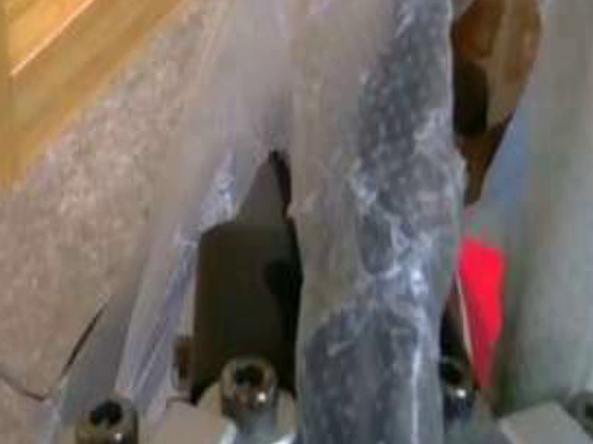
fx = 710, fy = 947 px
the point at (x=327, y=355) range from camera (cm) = 10.0
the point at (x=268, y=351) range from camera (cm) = 11.0
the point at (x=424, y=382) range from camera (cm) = 9.9
